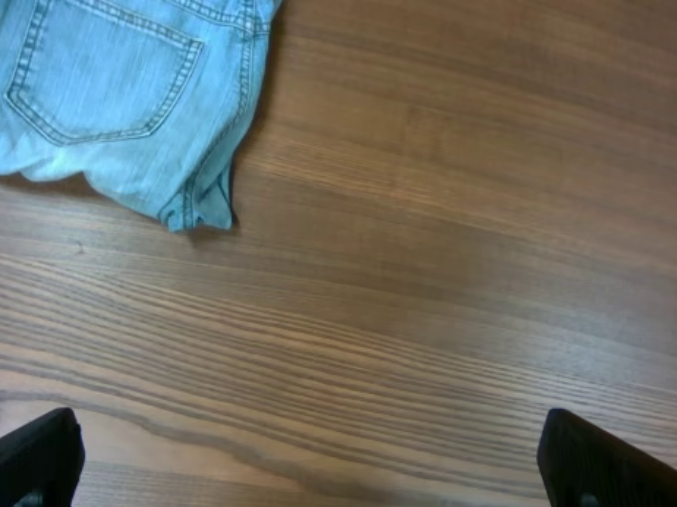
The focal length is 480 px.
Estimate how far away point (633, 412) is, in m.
0.47
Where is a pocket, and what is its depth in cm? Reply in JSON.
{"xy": [106, 63], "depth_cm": 38.0}
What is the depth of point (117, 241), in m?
0.41
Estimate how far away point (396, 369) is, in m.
0.44
